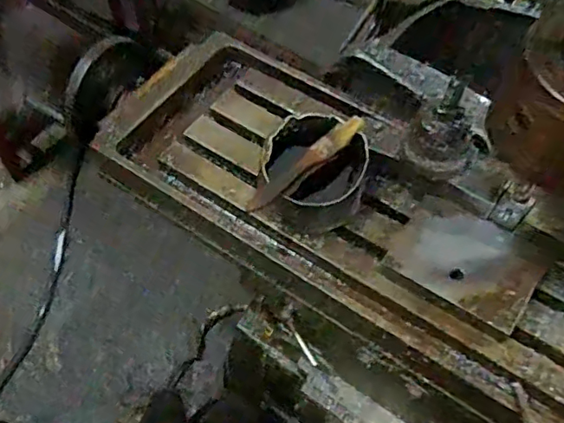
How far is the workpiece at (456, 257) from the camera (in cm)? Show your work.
Opposite edges: (396, 232), (527, 306)
Real span ≈ 14.3 cm
Apparent span = √((527 - 396)² + (306 - 232)²) = 150 px
Focal length ≈ 530 px
Depth = focal length · real span / apparent span = 530 · 14.3 / 150 = 50.5 cm
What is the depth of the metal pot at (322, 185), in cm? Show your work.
Opposite edges: (312, 114), (312, 235)
Real span ≈ 12.2 cm
Apparent span = 235 - 114 = 121 px
Depth = focal length · real span / apparent span = 530 · 12.2 / 121 = 53.4 cm
